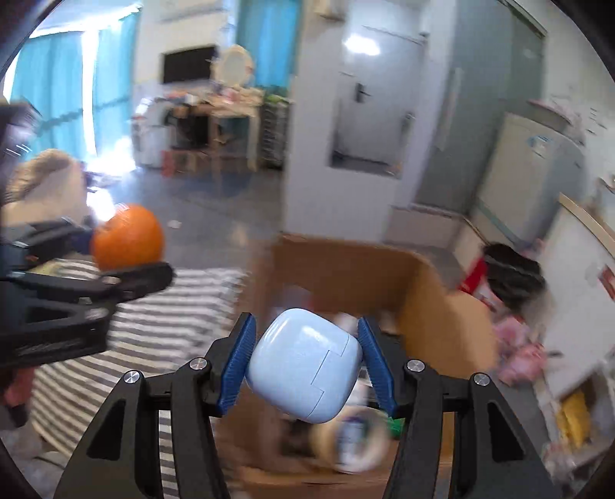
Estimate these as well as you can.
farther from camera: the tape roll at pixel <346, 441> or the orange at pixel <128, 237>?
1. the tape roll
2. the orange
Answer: 1
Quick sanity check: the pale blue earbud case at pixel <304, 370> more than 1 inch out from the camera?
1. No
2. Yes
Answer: 2
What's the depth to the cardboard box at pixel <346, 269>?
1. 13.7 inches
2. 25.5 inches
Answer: 1
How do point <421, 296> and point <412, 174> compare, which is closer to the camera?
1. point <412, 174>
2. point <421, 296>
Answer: 2
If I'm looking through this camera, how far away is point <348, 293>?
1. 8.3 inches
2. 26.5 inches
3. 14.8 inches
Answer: 3
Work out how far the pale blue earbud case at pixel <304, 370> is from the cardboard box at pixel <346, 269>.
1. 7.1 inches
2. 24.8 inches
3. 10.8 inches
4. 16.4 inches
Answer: 3
